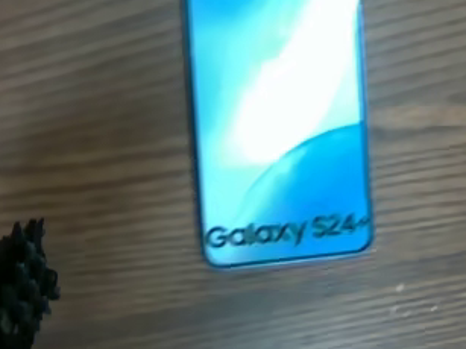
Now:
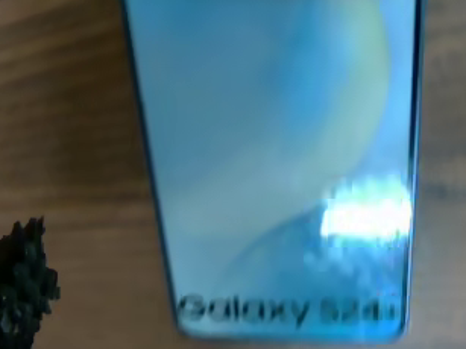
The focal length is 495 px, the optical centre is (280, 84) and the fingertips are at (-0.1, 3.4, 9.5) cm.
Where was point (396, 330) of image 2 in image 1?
[367, 235]
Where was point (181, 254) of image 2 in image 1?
[211, 189]
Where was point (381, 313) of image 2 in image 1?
[355, 222]
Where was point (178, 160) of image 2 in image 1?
[214, 118]
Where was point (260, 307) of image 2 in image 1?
[268, 230]
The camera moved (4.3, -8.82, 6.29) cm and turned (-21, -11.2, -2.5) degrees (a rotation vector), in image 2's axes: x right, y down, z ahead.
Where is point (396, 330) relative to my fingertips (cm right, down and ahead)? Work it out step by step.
Same point in image 1: (367, 235)
Lens distortion: small
With the camera's turn undone = (367, 235) rotated by (21, 11.2, 2.5) degrees = (463, 57)
Disparity in y = 57 - 330 = -273 px
Pixels from centre = 57 - 84 = -27 px
Depth = (focal length × move down - pixels from centre × move ahead) / disparity = (495 × (-8.82) - (-27) × 6.29) / (-273) = (-4365.9 - (-169.83)) / (-273) = -4196.07 / (-273) = 15.4 cm
Right of the camera = (x - centre x) × depth / focal length = (396 - 280) × 15.4 / 495 = 3.6 cm
Down from the camera = (y - centre y) × depth / focal length = (330 - 84) × 15.4 / 495 = 7.7 cm
Offset = (right, down, depth) - fingertips = (3.6, 7.7, 15.4) - (-0.1, 3.4, 9.5) = (3.7, 4.3, 5.9) cm
Between the fingers? no
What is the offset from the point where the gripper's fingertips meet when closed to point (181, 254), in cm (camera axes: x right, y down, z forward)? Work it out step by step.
Same point in image 1: (211, 189)
Lens distortion: small
With the camera's turn undone = (211, 189) rotated by (21, 11.2, 2.5) degrees = (309, 4)
Disparity in y = 4 - 254 = -250 px
Pixels from centre = 4 - 84 = -80 px
Depth = (focal length × move down - pixels from centre × move ahead) / disparity = (495 × (-8.82) - (-80) × 6.29) / (-250) = (-4365.9 - (-503.2)) / (-250) = -3862.7 / (-250) = 15.5 cm
Right of the camera = (x - centre x) × depth / focal length = (181 - 280) × 15.5 / 495 = -3.1 cm
Down from the camera = (y - centre y) × depth / focal length = (254 - 84) × 15.5 / 495 = 5.3 cm
Offset = (right, down, depth) - fingertips = (-3.1, 5.3, 15.5) - (-0.1, 3.4, 9.5) = (-3.0, 1.9, 6.0) cm
Between the fingers? no
